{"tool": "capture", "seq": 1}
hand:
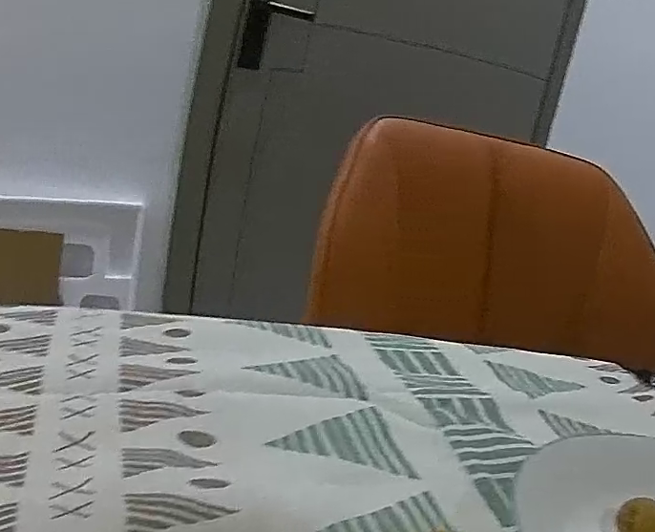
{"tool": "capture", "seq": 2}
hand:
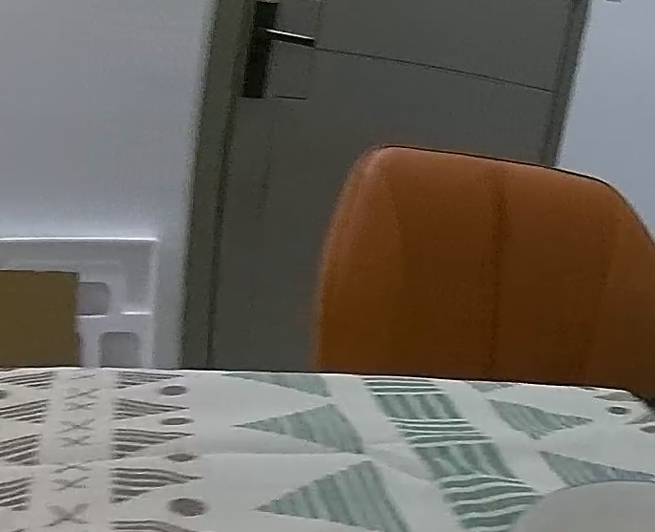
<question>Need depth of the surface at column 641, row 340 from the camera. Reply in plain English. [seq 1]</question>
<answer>Looks like 825 millimeters.</answer>
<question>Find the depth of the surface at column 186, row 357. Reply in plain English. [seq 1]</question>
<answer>Around 448 millimeters.</answer>
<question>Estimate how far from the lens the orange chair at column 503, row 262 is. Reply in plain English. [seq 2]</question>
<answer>About 832 millimeters.</answer>
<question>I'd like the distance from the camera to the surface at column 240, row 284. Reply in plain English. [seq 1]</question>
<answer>Close to 1766 millimeters.</answer>
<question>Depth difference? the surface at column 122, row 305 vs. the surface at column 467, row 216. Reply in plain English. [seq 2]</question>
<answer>The surface at column 122, row 305 sits 874 millimeters further back.</answer>
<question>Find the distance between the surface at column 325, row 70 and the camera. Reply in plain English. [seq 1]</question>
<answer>It's 1662 millimeters away.</answer>
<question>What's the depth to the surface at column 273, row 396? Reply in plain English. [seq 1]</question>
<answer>Roughly 412 millimeters from the viewpoint.</answer>
